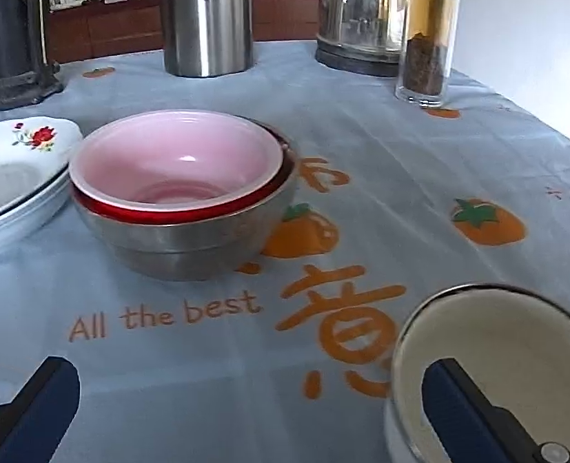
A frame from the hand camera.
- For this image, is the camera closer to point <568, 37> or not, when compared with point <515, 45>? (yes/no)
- yes
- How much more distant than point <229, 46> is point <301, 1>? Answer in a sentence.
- The distance from the camera to point <301, 1> minus the distance to point <229, 46> comes out to 1.49 m.
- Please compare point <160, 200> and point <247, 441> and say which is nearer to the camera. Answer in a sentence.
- Looking at point <160, 200> and point <247, 441>, the camera sits closer to point <247, 441>.
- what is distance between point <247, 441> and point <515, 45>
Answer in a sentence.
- From point <247, 441> to point <515, 45> it is 2.18 m.
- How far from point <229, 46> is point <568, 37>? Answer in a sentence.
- The estimated distance from point <229, 46> to point <568, 37> is 1.65 m.
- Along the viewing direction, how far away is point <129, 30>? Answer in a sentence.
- The distance between the lens and point <129, 30> is 1.89 m.
